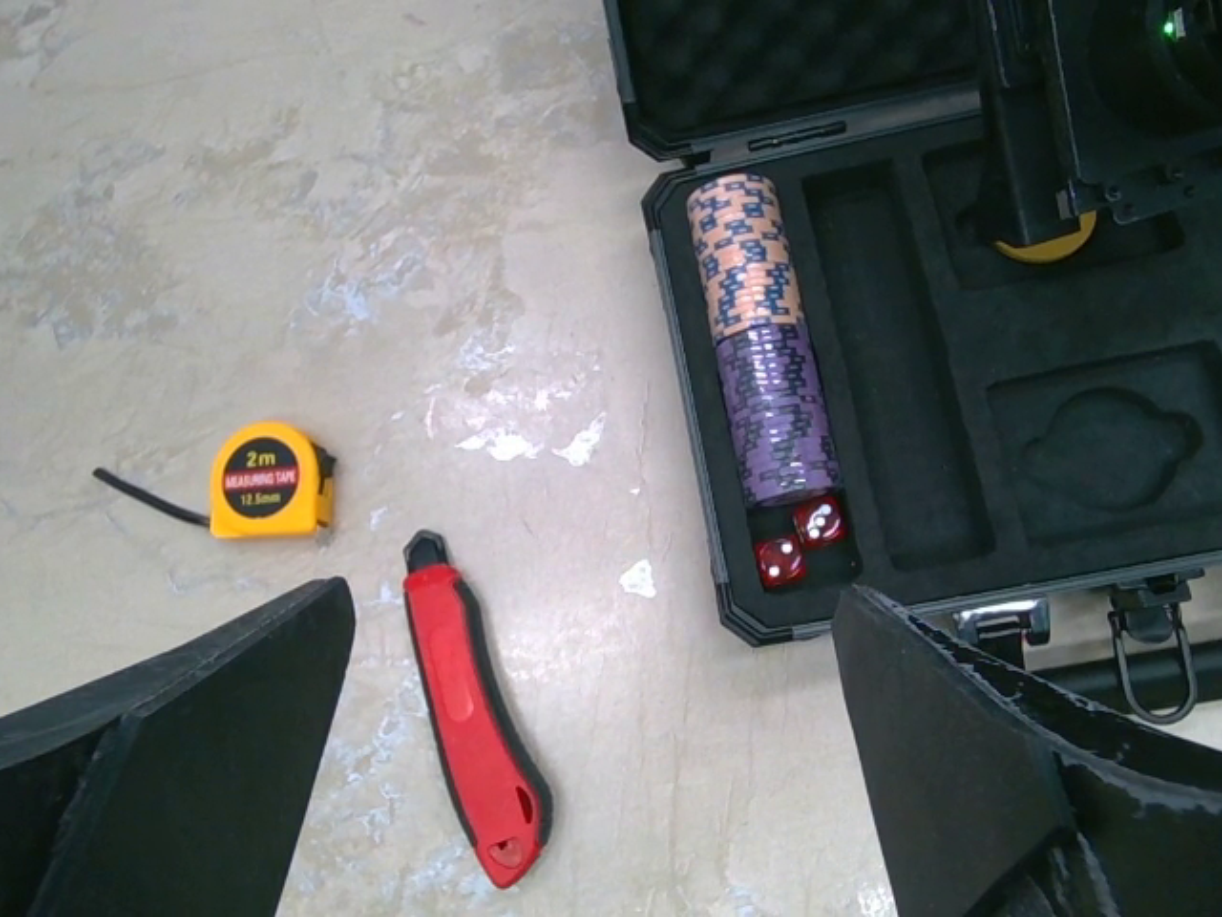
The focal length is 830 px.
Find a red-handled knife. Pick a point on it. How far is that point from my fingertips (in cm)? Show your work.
Where the fingertips would meet: pixel (592, 599), depth ≈ 14.8 cm
Red-handled knife: pixel (489, 772), depth ≈ 35.9 cm
Forward = object depth − fingertip depth = 35.9 − 14.8 = 21.1 cm
Right of the fingertips ≈ -5.5 cm
Down from the fingertips ≈ 11.1 cm
Total distance = √(forward² + right² + down²) = √(21.1² + (-5.5)² + 11.1²) = 24.5 cm
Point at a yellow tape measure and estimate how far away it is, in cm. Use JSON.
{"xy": [270, 467], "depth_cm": 39.9}
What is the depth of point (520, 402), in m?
0.412
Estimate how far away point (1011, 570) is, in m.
0.316
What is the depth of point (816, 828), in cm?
35.8
